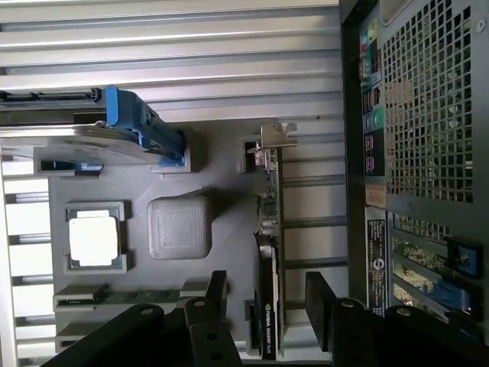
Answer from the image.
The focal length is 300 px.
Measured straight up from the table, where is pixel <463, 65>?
0.139m

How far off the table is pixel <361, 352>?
0.208m

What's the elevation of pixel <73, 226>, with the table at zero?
0.017m

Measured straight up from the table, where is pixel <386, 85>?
0.062m

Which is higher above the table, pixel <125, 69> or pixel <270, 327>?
pixel <270, 327>

